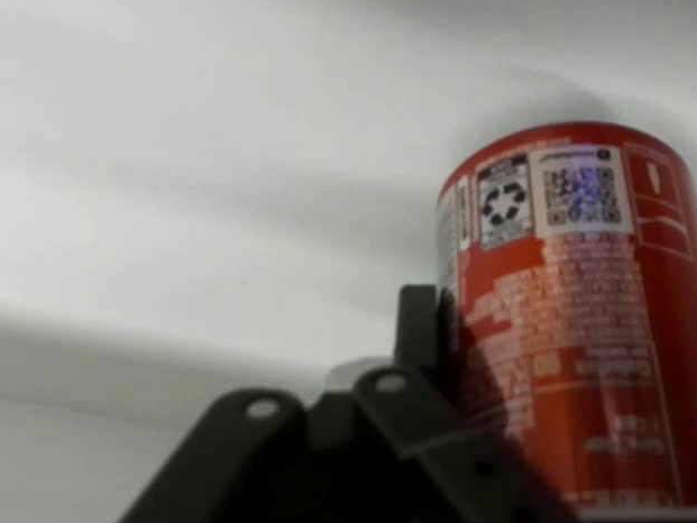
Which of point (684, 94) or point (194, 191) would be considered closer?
point (684, 94)

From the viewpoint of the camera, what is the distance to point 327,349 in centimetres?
31.5

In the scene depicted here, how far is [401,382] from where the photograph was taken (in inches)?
4.87

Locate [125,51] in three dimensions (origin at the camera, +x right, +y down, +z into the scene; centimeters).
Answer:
(-5.5, -5.3, 21.0)

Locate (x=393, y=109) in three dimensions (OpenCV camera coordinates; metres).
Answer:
(0.012, -0.040, 0.215)

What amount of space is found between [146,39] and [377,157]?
67 mm

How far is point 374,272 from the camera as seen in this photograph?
0.893 ft

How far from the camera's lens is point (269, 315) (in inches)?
11.82

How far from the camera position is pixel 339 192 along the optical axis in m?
0.24

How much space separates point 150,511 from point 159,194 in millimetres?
165

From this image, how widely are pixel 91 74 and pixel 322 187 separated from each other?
69 mm

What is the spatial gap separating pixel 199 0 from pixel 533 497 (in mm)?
148

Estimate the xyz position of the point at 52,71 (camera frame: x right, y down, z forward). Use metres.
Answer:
(-0.076, -0.049, 0.218)

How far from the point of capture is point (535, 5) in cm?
18.5

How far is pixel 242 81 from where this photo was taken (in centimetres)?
21.3

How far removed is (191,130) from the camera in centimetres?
23.0

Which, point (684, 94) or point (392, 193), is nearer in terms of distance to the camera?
point (684, 94)

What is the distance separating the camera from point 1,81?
0.22 metres

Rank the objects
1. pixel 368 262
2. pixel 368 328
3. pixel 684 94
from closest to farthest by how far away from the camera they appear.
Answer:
1. pixel 684 94
2. pixel 368 262
3. pixel 368 328

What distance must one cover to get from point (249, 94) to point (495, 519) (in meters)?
0.15

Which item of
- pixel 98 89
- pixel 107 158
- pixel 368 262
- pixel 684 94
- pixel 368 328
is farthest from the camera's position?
pixel 368 328

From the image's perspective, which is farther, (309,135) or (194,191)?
(194,191)

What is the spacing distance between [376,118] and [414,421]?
123mm
